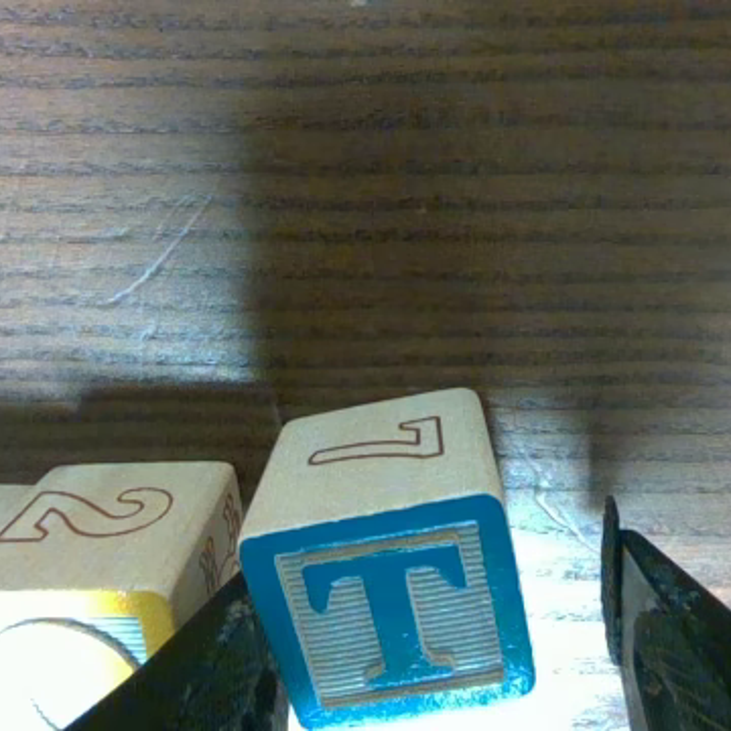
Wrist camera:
(1) If the photo is rotated 180 degrees, on which side of the pale block at pixel 106,559 does the blue-framed block at pixel 386,587 appear, left or right?
A: right B: left
Solution: B
(2) In standard pixel coordinates, does the blue-framed block at pixel 386,587 have a larger x-coordinate than the pale block at pixel 106,559?
A: yes B: no
Solution: A
